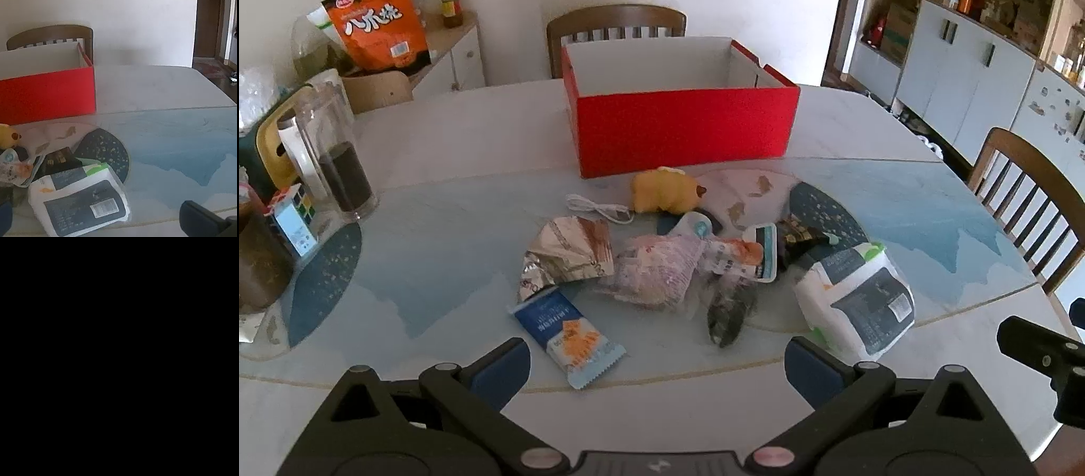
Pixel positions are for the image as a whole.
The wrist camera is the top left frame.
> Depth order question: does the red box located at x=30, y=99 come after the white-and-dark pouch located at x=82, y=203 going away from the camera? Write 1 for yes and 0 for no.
1
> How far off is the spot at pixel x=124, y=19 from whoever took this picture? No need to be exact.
136 centimetres.
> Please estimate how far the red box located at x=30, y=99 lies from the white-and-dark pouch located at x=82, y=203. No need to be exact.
It's about 28 centimetres.
